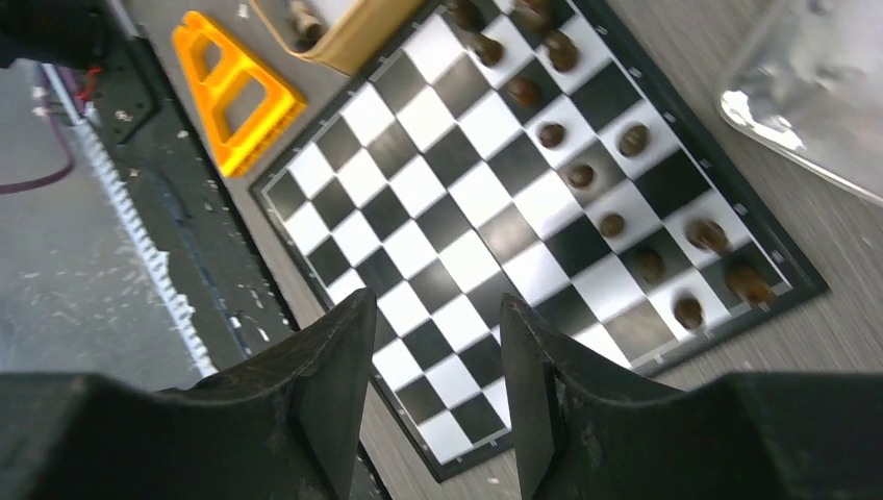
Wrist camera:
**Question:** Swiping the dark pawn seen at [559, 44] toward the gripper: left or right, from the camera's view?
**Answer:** Left.

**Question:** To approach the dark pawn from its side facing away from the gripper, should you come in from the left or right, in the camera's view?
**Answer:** Right.

